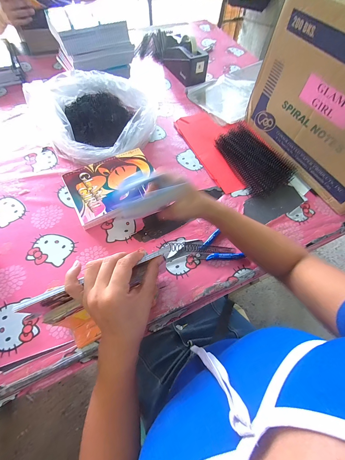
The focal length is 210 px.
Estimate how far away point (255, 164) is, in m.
0.552
